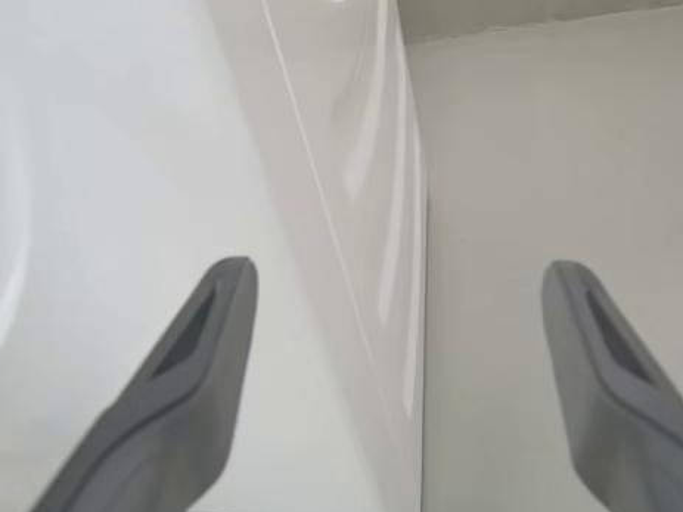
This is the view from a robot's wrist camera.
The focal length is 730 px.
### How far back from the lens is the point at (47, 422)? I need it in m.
0.34 m

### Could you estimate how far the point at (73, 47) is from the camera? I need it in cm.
20 cm

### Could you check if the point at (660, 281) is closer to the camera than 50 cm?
no

